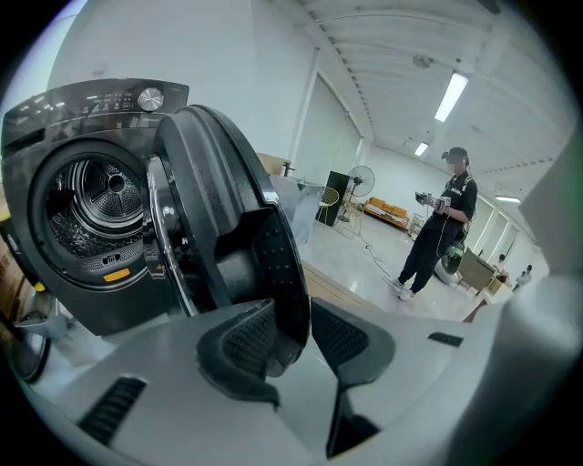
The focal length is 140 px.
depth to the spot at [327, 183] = 256.1 centimetres.
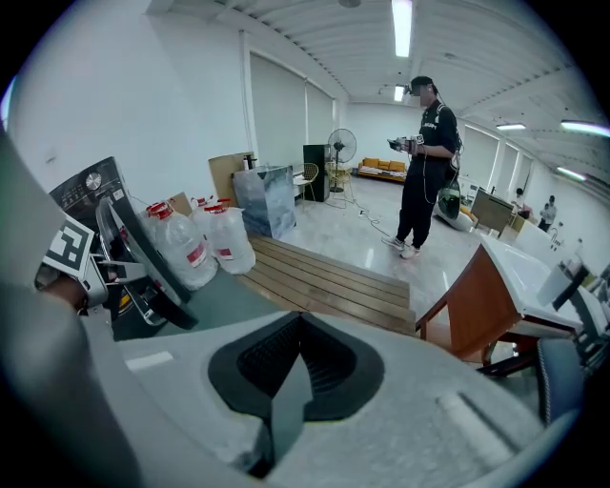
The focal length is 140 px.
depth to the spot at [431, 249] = 152.1 centimetres.
